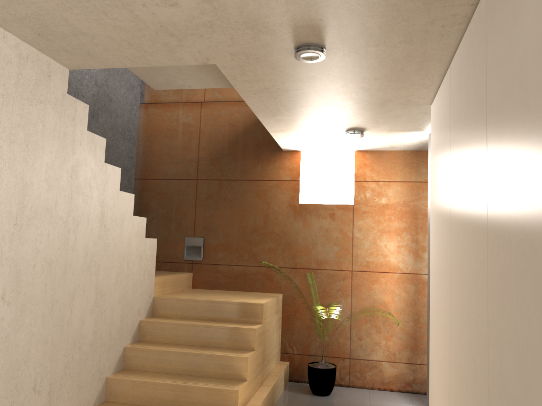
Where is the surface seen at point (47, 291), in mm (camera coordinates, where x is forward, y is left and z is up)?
(2905, 1381, -545)

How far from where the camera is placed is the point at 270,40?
8.29 feet

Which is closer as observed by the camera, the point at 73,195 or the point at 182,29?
the point at 182,29

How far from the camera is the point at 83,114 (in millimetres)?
3233

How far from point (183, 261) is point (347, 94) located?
2.97 metres

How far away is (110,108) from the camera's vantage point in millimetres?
5071

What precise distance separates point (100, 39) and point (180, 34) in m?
0.48

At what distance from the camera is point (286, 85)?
126 inches

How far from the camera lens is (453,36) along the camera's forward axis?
2.39m

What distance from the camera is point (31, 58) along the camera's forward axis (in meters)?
2.72

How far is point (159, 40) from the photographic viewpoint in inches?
102

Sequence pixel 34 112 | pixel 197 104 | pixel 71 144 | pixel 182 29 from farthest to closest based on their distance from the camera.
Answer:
pixel 197 104, pixel 71 144, pixel 34 112, pixel 182 29

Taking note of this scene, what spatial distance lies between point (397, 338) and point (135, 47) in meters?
3.80

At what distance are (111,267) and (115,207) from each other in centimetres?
47

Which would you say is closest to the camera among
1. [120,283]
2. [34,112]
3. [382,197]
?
[34,112]

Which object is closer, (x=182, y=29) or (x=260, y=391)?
(x=182, y=29)

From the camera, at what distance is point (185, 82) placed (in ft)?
13.4

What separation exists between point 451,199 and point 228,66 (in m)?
1.54

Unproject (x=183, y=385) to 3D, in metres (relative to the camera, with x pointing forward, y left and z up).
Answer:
(3.47, 0.65, -1.35)

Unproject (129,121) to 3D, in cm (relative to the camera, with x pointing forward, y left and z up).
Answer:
(548, 165, 95)

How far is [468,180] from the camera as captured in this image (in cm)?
218

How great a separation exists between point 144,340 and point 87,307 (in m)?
0.91

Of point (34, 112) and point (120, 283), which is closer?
point (34, 112)
